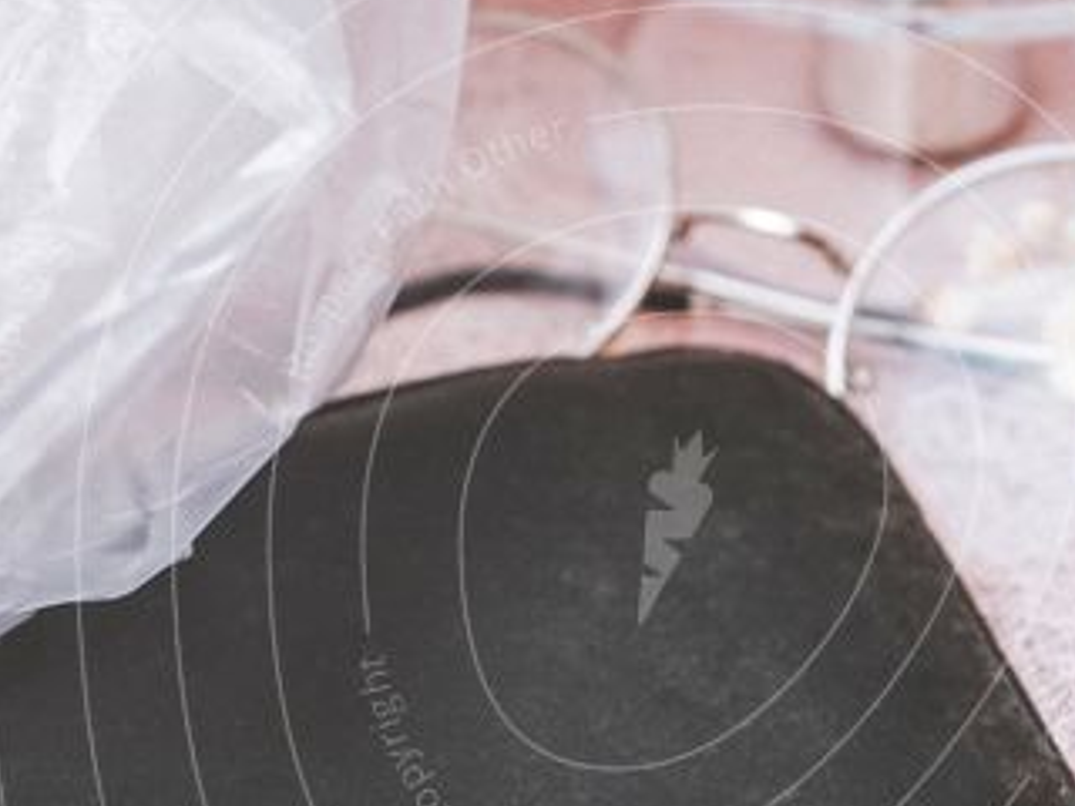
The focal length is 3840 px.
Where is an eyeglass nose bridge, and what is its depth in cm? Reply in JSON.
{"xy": [764, 230], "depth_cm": 40.1}
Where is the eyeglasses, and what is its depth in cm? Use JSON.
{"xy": [925, 330], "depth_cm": 39.6}
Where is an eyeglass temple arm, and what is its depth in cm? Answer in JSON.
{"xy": [814, 317], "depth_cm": 40.0}
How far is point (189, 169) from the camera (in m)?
0.337
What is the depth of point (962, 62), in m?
0.418
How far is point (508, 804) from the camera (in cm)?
33.1
